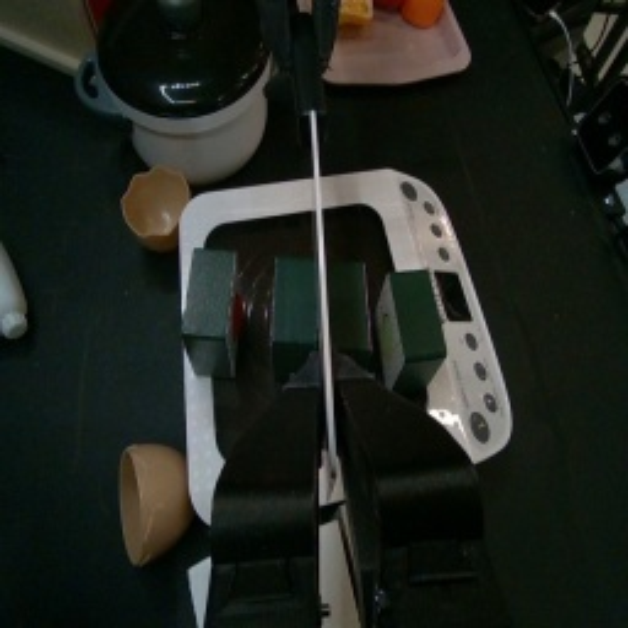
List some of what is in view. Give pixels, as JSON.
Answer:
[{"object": "sushi roll", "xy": [295, 315]}, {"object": "wooden cup", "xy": [153, 209]}, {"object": "toy rice cooker", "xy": [172, 89]}]

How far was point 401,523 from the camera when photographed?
7.1 cm

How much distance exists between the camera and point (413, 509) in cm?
7.1
